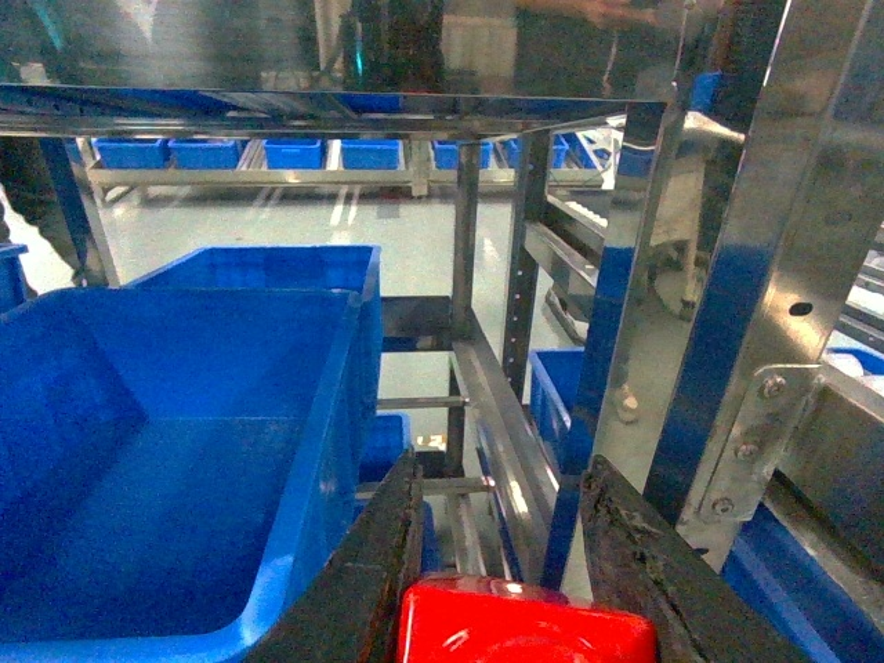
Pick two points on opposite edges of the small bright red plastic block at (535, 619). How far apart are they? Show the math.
Real size: about 3.2 cm
Edges: (401, 619), (645, 619)
Size in pixels = 645 - 401 = 244 px
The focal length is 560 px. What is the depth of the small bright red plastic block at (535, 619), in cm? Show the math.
Distance from the camera = focal length * real size / size in pixels = 560 * 3.2 / 244 = 7.3 cm
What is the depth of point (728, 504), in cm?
36.2
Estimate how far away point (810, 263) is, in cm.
26.6
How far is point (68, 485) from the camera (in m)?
0.55
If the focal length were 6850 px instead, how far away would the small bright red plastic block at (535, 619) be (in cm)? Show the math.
Distance from the camera = focal length * real size / size in pixels = 6850 * 3.2 / 244 = 89.8 cm
